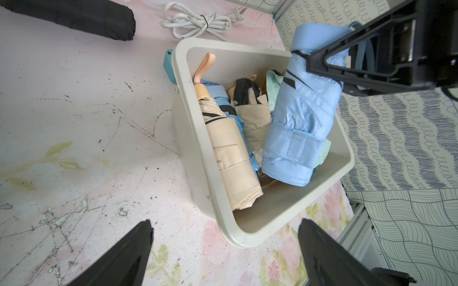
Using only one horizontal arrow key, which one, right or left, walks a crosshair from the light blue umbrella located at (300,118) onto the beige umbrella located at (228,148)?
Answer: left
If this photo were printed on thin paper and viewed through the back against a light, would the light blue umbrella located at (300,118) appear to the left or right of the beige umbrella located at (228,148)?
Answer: left
